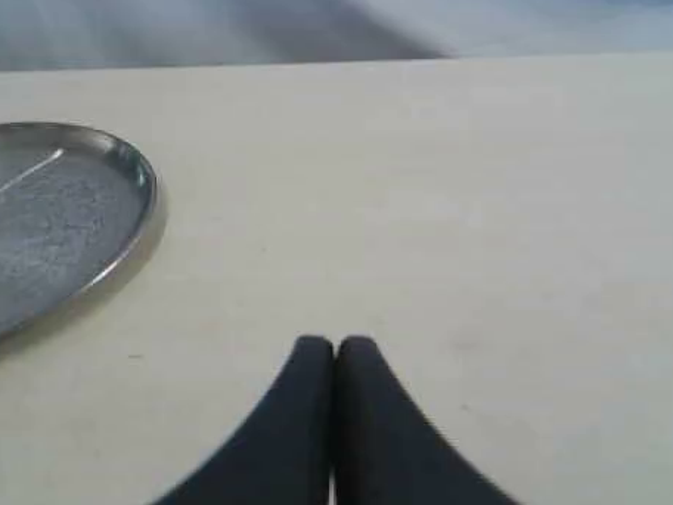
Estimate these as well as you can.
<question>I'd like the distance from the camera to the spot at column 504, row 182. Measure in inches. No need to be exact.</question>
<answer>19 inches</answer>
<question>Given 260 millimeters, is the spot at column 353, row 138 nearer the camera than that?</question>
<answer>no</answer>
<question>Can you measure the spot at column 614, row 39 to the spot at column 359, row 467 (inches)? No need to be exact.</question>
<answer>42 inches</answer>
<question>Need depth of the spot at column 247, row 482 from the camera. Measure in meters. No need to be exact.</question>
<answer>0.07 meters</answer>
